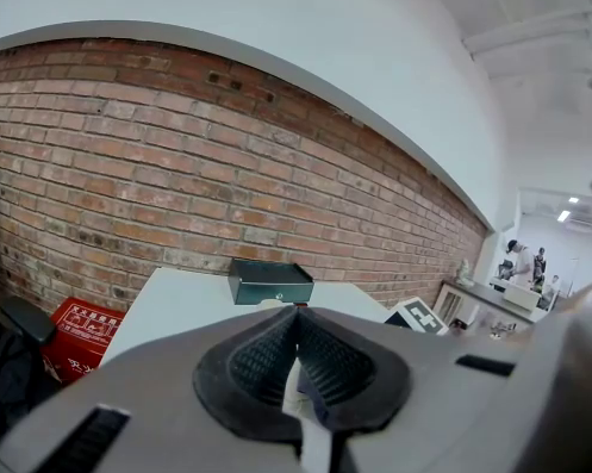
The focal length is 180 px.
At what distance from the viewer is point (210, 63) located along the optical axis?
0.391m

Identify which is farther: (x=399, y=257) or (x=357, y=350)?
(x=399, y=257)

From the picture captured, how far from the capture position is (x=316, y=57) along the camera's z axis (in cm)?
37.6

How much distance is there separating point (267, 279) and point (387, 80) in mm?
815

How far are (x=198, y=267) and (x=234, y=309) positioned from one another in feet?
0.689

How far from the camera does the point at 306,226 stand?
675mm

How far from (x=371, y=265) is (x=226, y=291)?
0.684 m

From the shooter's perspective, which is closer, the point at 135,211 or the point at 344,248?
the point at 135,211

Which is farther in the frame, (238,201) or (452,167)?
(452,167)

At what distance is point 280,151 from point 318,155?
0.484ft

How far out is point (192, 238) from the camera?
0.531 meters

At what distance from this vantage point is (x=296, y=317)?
106mm

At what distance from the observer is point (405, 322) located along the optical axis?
0.184m

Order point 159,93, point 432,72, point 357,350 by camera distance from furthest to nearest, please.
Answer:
point 432,72 → point 159,93 → point 357,350

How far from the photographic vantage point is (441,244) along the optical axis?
1175mm

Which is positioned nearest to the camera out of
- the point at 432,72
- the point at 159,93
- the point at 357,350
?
the point at 357,350

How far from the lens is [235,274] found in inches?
20.00

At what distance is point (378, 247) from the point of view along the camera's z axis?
2.829 feet

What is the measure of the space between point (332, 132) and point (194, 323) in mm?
743

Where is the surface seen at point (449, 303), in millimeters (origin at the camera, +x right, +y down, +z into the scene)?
(1673, 773, 1586)

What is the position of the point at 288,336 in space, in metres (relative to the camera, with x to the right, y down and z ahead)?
(-0.004, 0.060, 0.102)

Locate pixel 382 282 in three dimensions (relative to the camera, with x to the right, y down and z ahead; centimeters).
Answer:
(48.9, 27.0, 95.5)

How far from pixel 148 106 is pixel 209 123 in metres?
0.206
